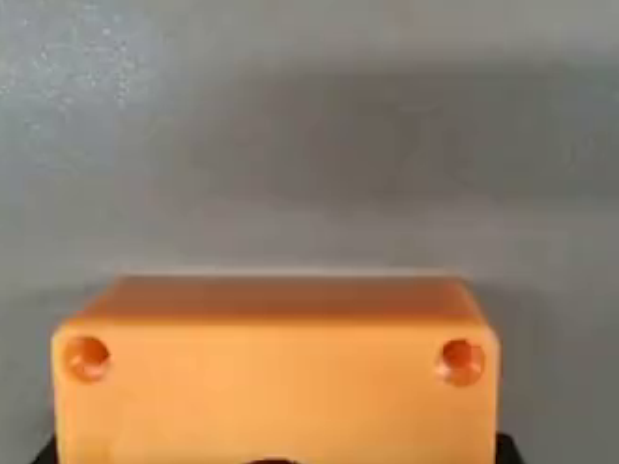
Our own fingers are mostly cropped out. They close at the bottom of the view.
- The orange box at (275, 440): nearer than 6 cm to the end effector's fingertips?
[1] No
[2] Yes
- [2] Yes
